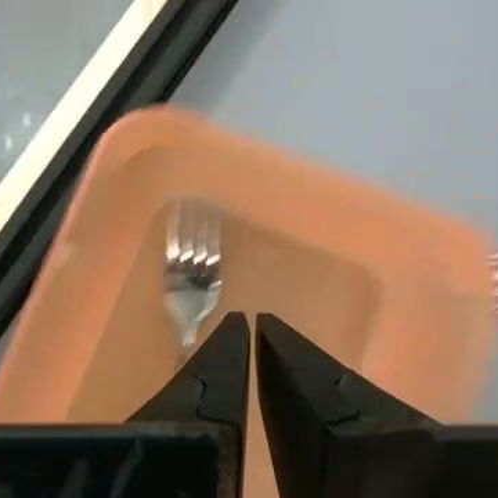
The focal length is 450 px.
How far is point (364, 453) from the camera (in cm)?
4.9
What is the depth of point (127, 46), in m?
0.19
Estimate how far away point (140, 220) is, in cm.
19.3
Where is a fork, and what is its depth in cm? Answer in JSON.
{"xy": [194, 281], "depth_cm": 18.6}
